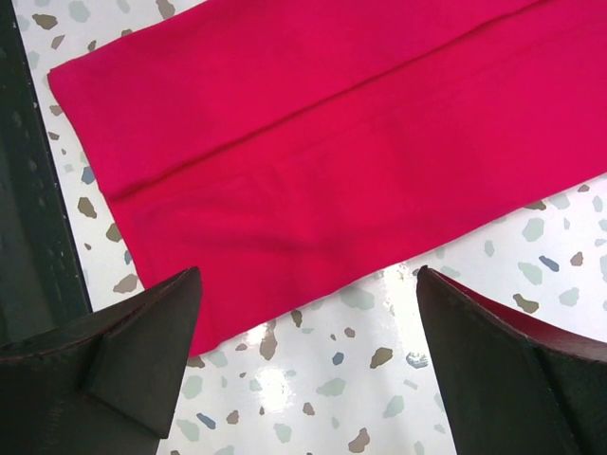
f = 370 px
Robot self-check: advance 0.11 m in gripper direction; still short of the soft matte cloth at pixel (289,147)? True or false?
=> true
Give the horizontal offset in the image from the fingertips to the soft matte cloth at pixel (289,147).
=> 0.014 m to the left to line up with the soft matte cloth at pixel (289,147).
